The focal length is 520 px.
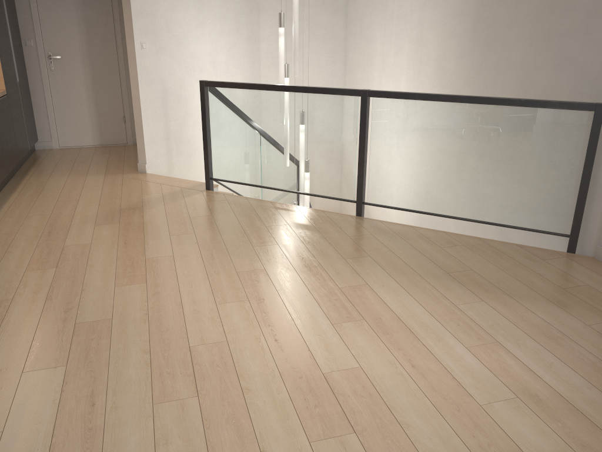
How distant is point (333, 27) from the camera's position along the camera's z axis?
715 cm

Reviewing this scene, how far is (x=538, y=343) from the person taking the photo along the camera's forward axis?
2518 millimetres

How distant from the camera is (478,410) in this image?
2.07 m

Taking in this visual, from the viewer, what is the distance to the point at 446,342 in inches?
99.4

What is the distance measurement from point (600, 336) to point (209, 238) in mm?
2502

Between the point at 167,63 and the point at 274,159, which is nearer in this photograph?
the point at 274,159

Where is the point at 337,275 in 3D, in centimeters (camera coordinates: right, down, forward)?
(22, 31, 321)

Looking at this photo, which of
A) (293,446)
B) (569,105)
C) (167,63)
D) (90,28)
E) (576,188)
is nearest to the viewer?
(293,446)

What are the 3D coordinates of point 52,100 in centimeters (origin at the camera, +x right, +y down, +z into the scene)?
(-307, -155, 645)

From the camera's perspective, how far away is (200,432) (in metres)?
1.95

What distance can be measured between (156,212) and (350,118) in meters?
1.75

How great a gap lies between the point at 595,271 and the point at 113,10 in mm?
5874

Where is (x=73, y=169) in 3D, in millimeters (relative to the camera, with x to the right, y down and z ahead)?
(-2459, -606, 5628)

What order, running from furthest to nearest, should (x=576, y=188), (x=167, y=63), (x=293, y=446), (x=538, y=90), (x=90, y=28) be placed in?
(x=90, y=28)
(x=167, y=63)
(x=538, y=90)
(x=576, y=188)
(x=293, y=446)

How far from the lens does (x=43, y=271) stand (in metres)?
3.25

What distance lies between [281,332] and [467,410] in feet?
3.10

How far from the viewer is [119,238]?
12.3ft

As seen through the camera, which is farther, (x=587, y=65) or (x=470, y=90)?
(x=470, y=90)

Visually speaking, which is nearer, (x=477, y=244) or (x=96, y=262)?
(x=96, y=262)

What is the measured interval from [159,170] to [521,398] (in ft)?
14.7

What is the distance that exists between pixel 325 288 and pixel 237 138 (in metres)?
2.06

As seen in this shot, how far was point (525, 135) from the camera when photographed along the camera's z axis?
11.5 ft

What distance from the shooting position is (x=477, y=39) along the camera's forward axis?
448 centimetres
